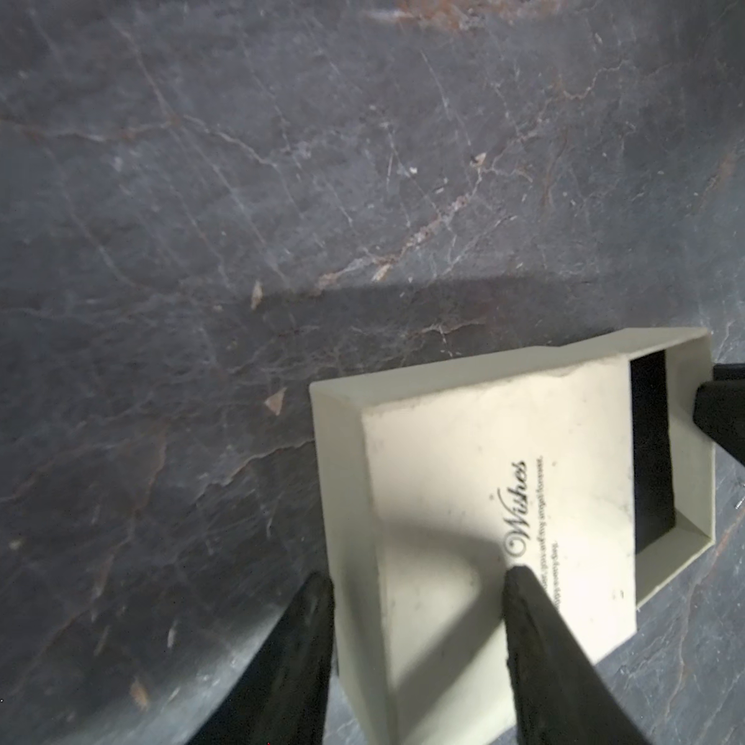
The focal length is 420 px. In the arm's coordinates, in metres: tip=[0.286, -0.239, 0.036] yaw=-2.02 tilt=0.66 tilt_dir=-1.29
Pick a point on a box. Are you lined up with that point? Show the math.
Box: at (477, 456)
Where the gripper would land if lowered vertically: (414, 597)
Error right in the image ≈ 0.009 m
Error up in the image ≈ 0.031 m
Image right, in the arm's axes = (cos(yaw), sin(yaw)) = (cos(-2.02), sin(-2.02)) = (-0.434, -0.901)
Image up, in the arm's axes = (-sin(yaw), cos(yaw)) = (0.901, -0.434)
Move = error right × image right + error up × image up = 0.009 × (-0.434, -0.901) + 0.031 × (0.901, -0.434) = (0.024, -0.022) m
Goal = tip + move = (0.286, -0.239) + (0.024, -0.022) = (0.310, -0.261) m
Length of the move = √(0.024² + (-0.022)²) = 0.033 m
Lined up (within 0.02 m)? 0.033 ≥ 0.02, so no
